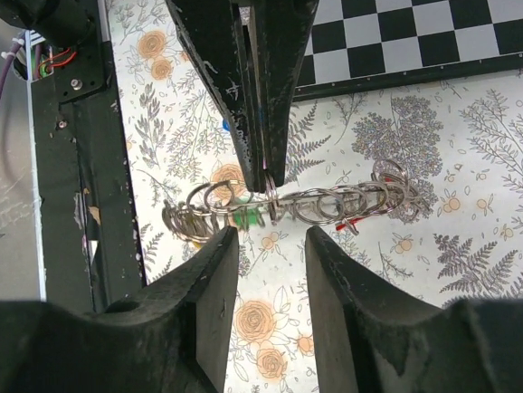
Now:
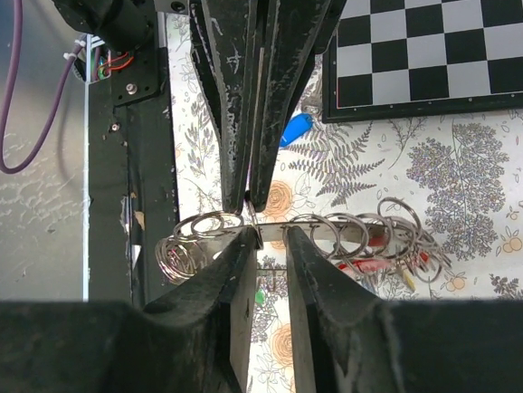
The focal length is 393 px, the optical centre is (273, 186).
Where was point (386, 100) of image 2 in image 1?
[328, 79]
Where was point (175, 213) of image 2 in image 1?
[131, 205]
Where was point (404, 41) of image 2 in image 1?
[341, 22]
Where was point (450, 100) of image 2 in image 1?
[386, 75]
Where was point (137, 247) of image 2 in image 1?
[93, 243]
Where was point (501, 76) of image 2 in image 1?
[431, 50]
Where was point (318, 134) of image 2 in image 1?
hidden
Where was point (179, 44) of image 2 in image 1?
[123, 37]
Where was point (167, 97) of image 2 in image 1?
[115, 91]
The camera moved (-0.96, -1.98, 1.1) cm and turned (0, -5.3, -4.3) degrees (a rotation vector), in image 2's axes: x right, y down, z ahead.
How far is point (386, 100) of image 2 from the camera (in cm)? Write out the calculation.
Match in image 1: (328, 79)
Lens distortion: small
With the camera's turn undone = (328, 79) rotated by (0, 5.3, 4.3) degrees = (374, 83)
Shift in y = 83 − 100 = -17 px
Pixels from centre = 83 − 186 = -103 px
Depth = (focal length × move down − pixels from centre × move ahead) ÷ shift = (393 × (-1.98) − (-103) × 1.1) ÷ (-17) = (-778.14 − (-113.3)) ÷ (-17) = -664.84 ÷ (-17) = 39.1 cm
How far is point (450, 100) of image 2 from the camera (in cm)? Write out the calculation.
Match in image 1: (386, 75)
Lens distortion: small
With the camera's turn undone = (386, 75) rotated by (0, 5.3, 4.3) degrees = (435, 82)
Shift in y = 82 − 100 = -18 px
Pixels from centre = 82 − 186 = -104 px
Depth = (focal length × move down − pixels from centre × move ahead) ÷ shift = (393 × (-1.98) − (-104) × 1.1) ÷ (-18) = (-778.14 − (-114.4)) ÷ (-18) = -663.74 ÷ (-18) = 36.9 cm
